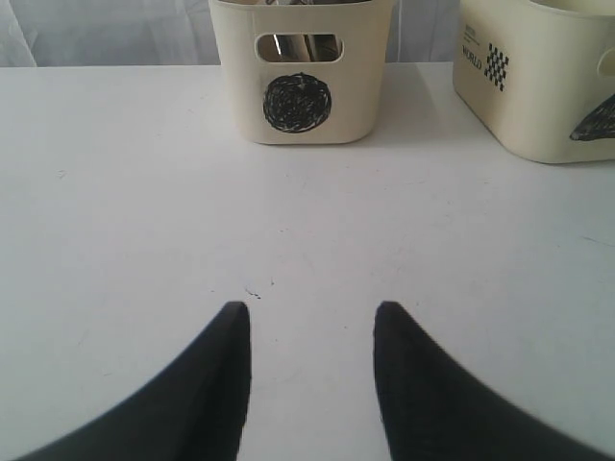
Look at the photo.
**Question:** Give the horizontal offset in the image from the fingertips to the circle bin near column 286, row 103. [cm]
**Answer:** It comes to 2.1 cm to the left.

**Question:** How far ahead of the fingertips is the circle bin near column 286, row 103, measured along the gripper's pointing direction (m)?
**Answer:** About 0.365 m, forward only.

